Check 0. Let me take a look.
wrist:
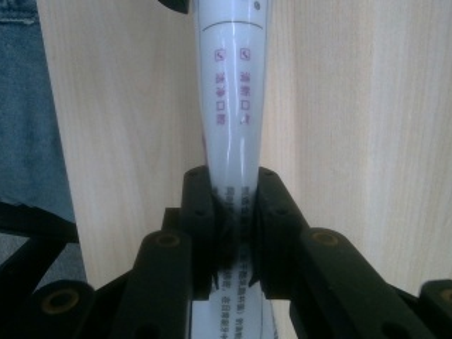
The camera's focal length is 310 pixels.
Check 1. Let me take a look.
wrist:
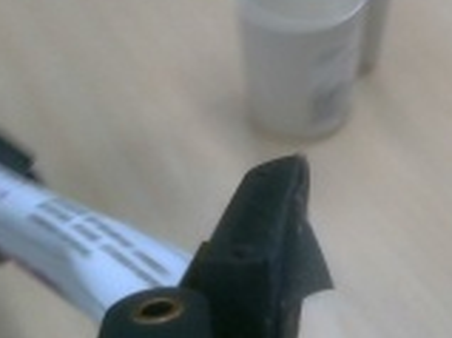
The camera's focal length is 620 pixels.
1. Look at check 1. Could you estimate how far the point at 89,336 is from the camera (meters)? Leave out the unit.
0.313
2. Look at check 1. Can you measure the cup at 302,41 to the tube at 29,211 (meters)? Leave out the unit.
0.163
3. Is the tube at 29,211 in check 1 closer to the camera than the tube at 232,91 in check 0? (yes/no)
no
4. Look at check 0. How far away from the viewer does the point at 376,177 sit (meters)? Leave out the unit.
0.190
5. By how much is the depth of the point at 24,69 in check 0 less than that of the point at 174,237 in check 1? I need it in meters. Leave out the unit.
0.102
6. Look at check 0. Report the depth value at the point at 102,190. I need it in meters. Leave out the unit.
0.203
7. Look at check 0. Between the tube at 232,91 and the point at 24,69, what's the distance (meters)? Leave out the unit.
0.239
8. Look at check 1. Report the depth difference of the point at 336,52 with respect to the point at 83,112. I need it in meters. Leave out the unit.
-0.061
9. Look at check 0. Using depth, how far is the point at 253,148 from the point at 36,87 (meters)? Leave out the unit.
0.237
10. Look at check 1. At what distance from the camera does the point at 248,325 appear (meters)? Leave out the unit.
0.072
